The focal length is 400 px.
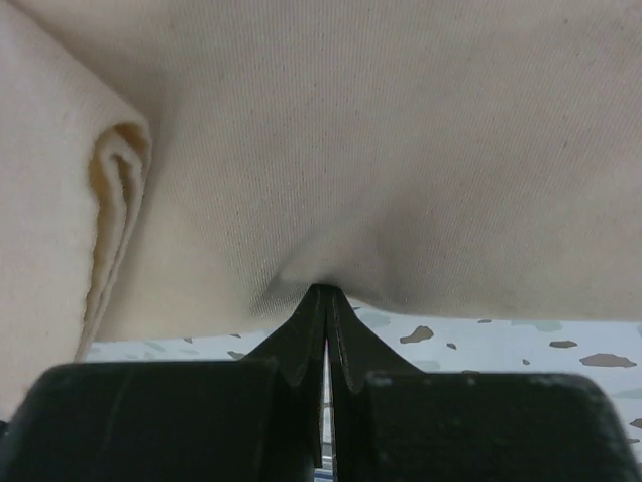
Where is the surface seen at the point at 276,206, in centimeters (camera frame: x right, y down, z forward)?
(-1.3, -1.0, 12.0)

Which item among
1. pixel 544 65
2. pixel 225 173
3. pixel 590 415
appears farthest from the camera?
pixel 225 173

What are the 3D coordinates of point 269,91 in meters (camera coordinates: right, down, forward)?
(-0.013, -0.037, 0.099)

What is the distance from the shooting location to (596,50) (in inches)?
3.24

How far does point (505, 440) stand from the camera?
2.9 cm

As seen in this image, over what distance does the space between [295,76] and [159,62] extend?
0.034m

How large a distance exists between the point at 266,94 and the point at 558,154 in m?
0.075

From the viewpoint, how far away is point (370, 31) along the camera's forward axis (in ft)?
0.284

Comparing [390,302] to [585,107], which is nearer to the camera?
[585,107]

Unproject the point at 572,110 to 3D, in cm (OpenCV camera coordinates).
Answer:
(5.9, -3.1, 9.2)

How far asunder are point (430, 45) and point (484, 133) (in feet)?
0.086

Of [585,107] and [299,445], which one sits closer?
[299,445]

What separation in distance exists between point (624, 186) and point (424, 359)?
0.398ft

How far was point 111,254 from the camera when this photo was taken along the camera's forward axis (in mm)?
127

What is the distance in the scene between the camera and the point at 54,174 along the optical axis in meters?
0.112

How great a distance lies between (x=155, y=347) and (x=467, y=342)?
0.554 feet

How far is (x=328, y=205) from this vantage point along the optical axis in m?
0.119

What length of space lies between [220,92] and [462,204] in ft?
0.238

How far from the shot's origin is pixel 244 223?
124 mm

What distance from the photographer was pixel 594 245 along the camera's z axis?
0.386ft

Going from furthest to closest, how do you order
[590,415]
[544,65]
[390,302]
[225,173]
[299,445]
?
1. [390,302]
2. [225,173]
3. [544,65]
4. [299,445]
5. [590,415]

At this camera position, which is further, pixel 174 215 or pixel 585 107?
pixel 174 215

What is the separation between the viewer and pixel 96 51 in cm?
9.8
